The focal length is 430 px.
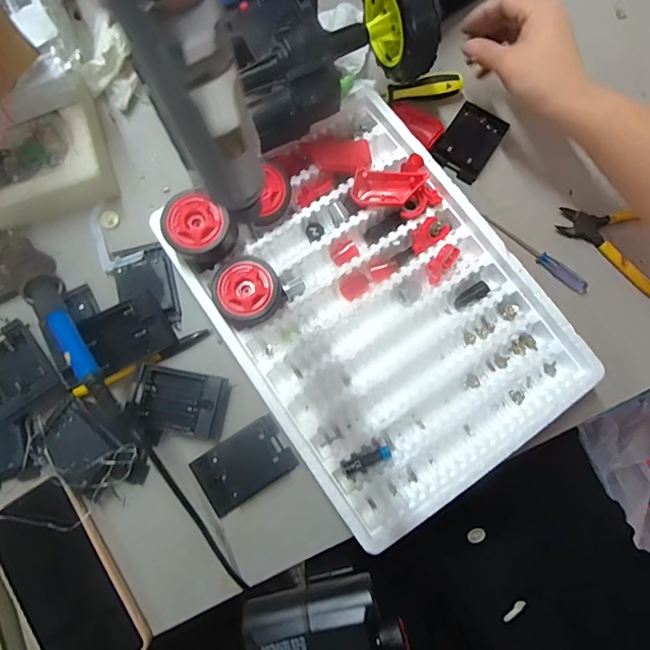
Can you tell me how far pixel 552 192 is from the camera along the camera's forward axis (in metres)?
0.439

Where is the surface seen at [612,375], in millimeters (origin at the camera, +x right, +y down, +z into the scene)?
(276, 49, 409)

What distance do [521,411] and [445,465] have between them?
8.1 centimetres

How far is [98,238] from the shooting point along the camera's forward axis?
418 millimetres

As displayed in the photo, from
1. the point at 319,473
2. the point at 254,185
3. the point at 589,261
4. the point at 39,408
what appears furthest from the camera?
the point at 589,261

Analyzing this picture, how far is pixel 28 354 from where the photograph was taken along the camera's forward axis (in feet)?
1.276

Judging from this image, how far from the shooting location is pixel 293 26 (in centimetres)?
34.5

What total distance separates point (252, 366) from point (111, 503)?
6.84 inches

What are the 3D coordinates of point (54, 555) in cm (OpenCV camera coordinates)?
(-23.0, 19.7, 36.3)

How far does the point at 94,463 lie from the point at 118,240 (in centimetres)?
21.1

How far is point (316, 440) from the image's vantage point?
14.88 inches

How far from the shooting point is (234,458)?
0.367 metres

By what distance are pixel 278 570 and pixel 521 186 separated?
43.3cm

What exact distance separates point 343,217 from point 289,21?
16.3 centimetres

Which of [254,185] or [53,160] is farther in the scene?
[53,160]

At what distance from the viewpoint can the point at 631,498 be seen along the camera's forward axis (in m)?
0.567

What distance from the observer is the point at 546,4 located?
0.347m

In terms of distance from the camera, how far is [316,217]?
410 millimetres

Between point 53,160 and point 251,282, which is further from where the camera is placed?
point 53,160

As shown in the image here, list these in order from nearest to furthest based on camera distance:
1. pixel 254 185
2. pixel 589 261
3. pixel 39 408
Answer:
1. pixel 254 185
2. pixel 39 408
3. pixel 589 261

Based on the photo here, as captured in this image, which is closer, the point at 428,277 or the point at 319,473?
the point at 319,473

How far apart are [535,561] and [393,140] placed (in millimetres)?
422

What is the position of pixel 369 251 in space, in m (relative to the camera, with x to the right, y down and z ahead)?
(0.041, -0.068, 0.394)
